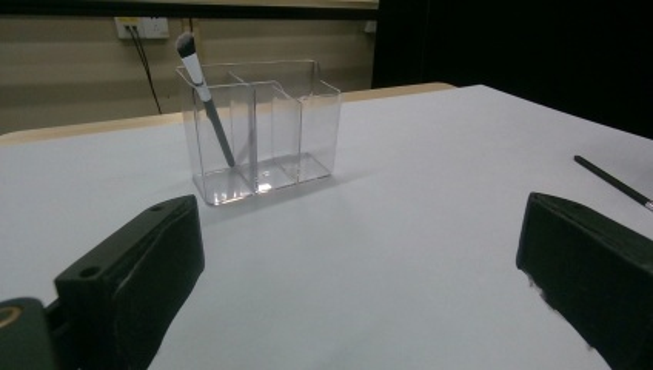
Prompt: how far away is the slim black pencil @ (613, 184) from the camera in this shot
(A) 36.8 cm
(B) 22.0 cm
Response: (A)

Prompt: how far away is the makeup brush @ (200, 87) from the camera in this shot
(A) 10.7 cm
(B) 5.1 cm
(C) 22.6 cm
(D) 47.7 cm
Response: (C)

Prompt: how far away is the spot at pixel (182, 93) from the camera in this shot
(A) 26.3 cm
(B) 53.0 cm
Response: (A)

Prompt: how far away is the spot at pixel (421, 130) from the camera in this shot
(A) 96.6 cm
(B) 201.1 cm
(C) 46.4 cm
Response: (C)

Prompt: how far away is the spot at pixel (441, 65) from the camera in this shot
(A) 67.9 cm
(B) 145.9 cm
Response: (B)

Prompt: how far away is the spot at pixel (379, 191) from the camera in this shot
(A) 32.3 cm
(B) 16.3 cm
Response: (A)

